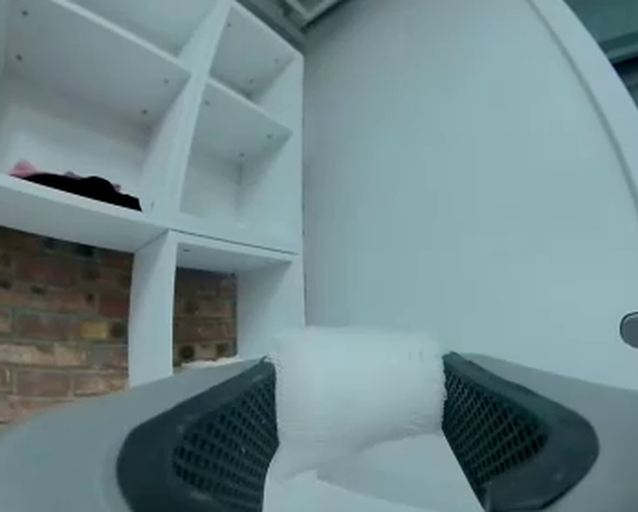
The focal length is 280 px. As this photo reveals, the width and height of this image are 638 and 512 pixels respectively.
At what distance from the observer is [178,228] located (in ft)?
1.378

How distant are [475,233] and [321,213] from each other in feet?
1.807

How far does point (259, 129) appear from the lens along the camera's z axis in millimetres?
647

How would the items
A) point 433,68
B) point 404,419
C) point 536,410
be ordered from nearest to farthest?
point 536,410, point 404,419, point 433,68

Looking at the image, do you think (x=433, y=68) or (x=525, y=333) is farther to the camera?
(x=433, y=68)

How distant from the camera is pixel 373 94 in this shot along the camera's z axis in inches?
36.62

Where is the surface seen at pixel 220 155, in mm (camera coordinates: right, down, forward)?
(-286, -282, 745)

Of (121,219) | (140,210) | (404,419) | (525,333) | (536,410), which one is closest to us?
(536,410)

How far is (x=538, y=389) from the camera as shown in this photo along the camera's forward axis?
56mm

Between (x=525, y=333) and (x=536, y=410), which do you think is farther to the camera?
(x=525, y=333)

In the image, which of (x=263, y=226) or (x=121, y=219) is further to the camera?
(x=263, y=226)

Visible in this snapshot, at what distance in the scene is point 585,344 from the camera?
0.449 meters

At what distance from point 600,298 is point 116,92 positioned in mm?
1157

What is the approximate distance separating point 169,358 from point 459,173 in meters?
0.784

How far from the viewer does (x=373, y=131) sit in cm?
90.8

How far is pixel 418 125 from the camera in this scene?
79.0cm

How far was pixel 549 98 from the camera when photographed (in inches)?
20.69

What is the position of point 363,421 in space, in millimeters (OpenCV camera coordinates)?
(13, 53, 82)

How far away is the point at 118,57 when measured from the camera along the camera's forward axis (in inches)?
15.43

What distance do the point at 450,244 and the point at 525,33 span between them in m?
0.734

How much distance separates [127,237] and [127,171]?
0.210 metres

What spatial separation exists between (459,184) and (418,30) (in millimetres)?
696

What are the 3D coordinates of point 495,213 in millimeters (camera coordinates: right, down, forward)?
(451, -100, 618)
